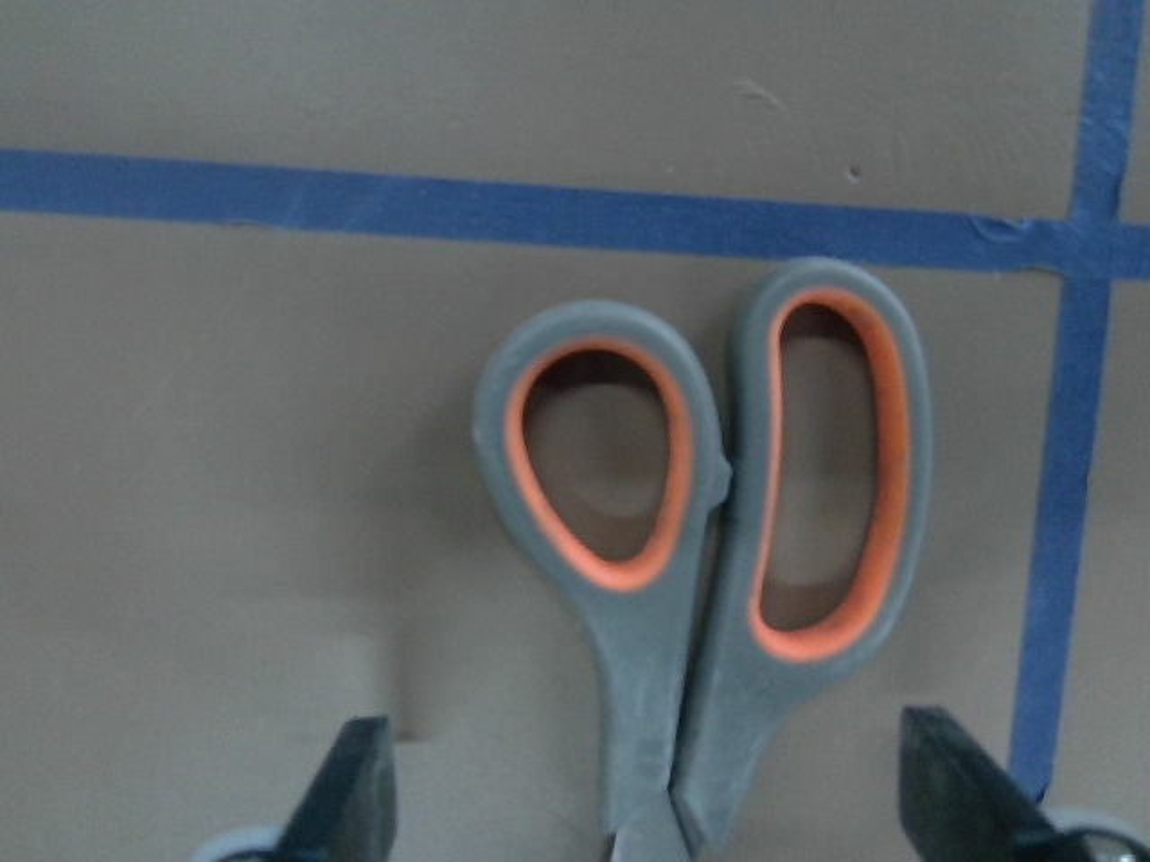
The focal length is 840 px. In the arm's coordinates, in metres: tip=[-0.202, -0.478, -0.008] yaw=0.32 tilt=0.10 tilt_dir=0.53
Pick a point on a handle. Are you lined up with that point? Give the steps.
Handle: pixel (773, 668)
Spot straight below the gripper: (640, 733)
Error right in the picture ≈ 0.021 m
Error up in the picture ≈ 0.017 m
Picture right, in the arm's axes = (cos(yaw), sin(yaw)) = (cos(0.32), sin(0.32)) = (0.949, 0.315)
Picture up, in the arm's axes = (-sin(yaw), cos(yaw)) = (-0.315, 0.949)
Move = error right × picture right + error up × picture up = 0.021 × (0.949, 0.315) + 0.017 × (-0.315, 0.949) = (0.015, 0.023) m
Target = tip + move = (-0.202, -0.478) + (0.015, 0.023) = (-0.187, -0.455) m
Length of the move = √(0.015² + 0.023²) = 0.027 m
Lined up (within 0.02 m)? 0.027 ≥ 0.02, so no
